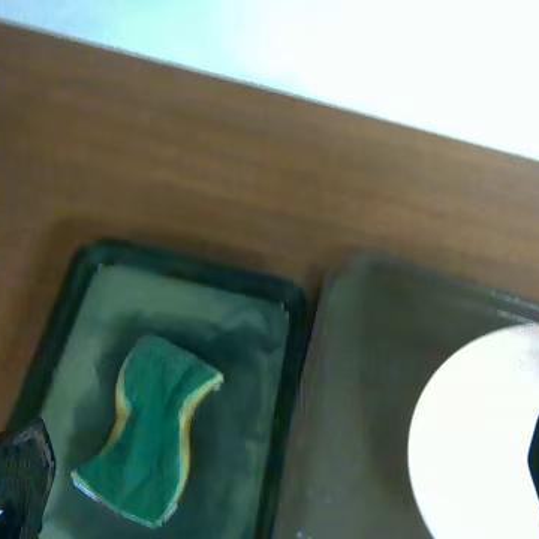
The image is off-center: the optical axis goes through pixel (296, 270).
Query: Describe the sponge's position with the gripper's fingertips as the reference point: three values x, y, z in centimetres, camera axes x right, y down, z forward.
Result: (-10.8, 10.7, 23.2)
